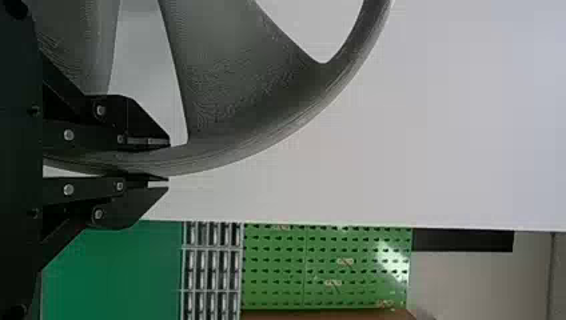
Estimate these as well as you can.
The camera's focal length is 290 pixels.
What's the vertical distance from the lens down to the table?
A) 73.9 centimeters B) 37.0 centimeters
B)
